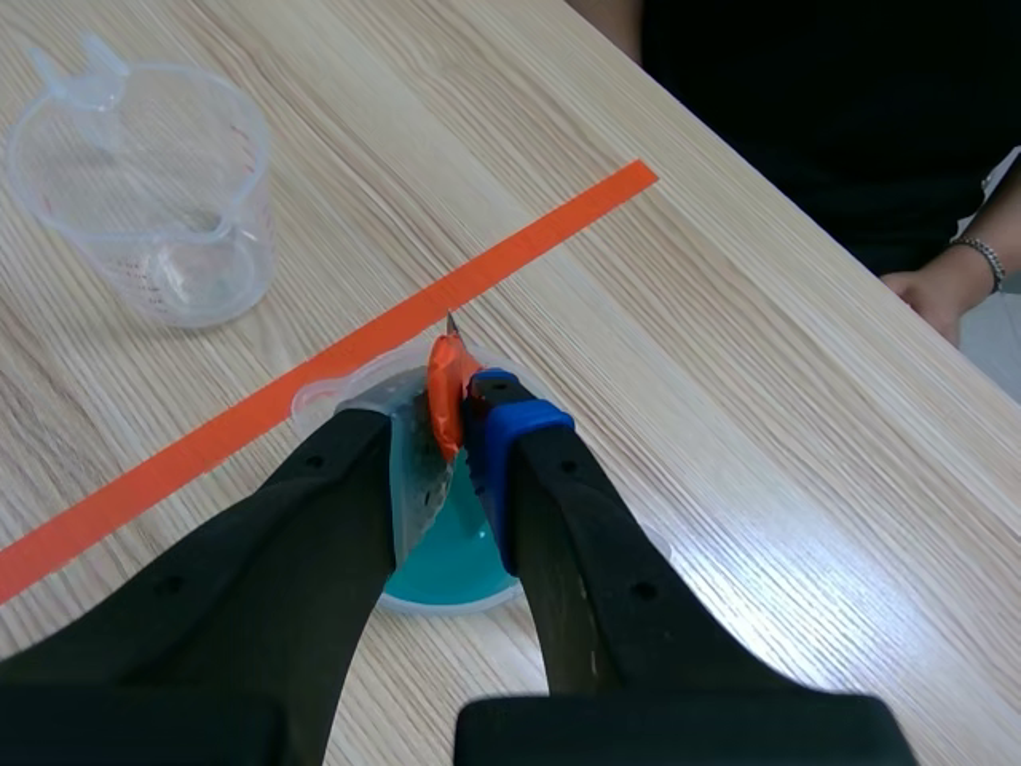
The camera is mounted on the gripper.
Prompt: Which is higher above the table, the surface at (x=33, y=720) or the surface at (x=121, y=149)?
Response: the surface at (x=33, y=720)

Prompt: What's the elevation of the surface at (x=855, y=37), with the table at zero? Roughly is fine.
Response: 0.03 m

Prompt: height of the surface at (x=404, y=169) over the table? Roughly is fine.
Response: 0.00 m

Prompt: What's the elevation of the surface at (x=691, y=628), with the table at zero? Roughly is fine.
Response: 0.23 m

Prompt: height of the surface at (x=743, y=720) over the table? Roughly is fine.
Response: 0.25 m

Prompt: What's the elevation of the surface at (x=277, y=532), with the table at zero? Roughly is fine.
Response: 0.22 m

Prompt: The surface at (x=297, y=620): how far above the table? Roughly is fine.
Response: 0.21 m

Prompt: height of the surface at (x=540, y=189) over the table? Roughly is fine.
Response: 0.00 m

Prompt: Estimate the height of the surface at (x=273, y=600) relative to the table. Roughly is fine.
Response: 0.22 m

